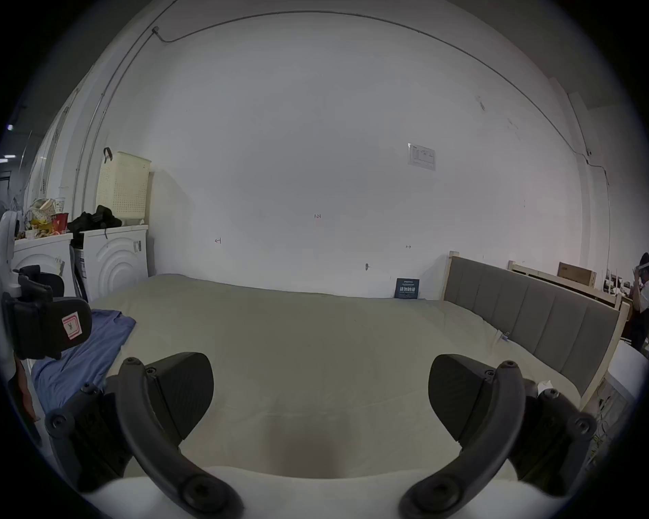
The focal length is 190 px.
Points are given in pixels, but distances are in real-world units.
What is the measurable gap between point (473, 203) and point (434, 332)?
1.092m

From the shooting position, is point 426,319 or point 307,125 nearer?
point 426,319

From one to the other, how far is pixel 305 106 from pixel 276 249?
978 millimetres

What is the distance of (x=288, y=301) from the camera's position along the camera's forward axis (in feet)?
3.199

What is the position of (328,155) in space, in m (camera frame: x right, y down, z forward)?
(0.028, -0.642, 1.092)

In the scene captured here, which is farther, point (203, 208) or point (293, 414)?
point (203, 208)

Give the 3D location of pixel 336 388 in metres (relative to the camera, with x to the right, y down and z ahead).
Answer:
(0.031, 0.324, 0.420)

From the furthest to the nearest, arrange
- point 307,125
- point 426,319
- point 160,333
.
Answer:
point 307,125 > point 426,319 > point 160,333

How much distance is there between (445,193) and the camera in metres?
1.145

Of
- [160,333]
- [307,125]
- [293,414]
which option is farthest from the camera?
[307,125]

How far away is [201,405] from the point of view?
2.37 inches

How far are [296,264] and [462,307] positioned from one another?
1045 mm

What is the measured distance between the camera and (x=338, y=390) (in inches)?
16.19

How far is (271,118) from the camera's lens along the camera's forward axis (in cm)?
103.4

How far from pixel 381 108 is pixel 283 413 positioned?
63.50 inches

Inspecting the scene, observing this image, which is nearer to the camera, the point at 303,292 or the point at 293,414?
the point at 293,414

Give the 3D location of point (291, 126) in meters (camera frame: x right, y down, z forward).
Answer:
(-0.212, -0.854, 1.050)

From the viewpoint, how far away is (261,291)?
1.094 metres

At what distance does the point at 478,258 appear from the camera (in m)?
1.220

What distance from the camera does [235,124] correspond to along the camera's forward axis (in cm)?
102.7

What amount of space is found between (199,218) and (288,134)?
80.8 centimetres

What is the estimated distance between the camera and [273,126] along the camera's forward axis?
1045 mm

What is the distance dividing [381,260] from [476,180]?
104.0cm
